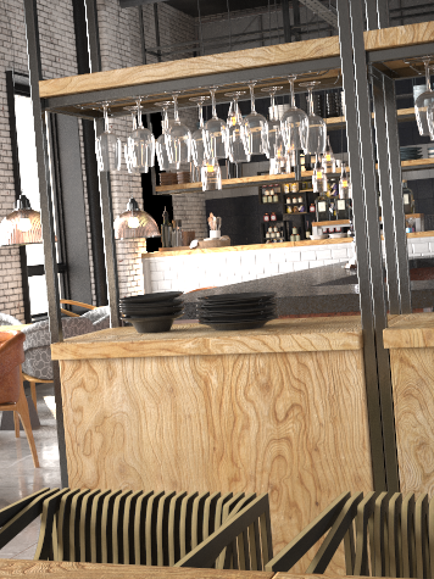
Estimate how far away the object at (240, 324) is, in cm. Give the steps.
Edges: (198, 320), (272, 320)
Physical size ≈ 28.0 cm
Apparent size = 272 - 198 = 74 px
Focal length ≈ 1080 px
Distance from the camera = focal length * physical size / apparent size = 1080 * 28.0 / 74 = 408.6 cm
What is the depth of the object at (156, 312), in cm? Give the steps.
Edges: (121, 312), (183, 310)
Physical size ≈ 24.2 cm
Apparent size = sqrt((183 - 121)^2 + (312 - 310)^2) = 62 px
Distance from the camera = focal length * physical size / apparent size = 1080 * 24.2 / 62 = 421.5 cm
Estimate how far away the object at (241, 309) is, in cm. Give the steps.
Edges: (196, 309), (276, 309)
Physical size ≈ 30.2 cm
Apparent size = 276 - 196 = 80 px
Distance from the camera = focal length * physical size / apparent size = 1080 * 30.2 / 80 = 407.7 cm
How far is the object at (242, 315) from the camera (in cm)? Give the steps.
Edges: (197, 315), (276, 314)
Physical size ≈ 30.1 cm
Apparent size = sqrt((276 - 197)^2 + (315 - 314)^2) = 79 px
Distance from the camera = focal length * physical size / apparent size = 1080 * 30.1 / 79 = 411.5 cm
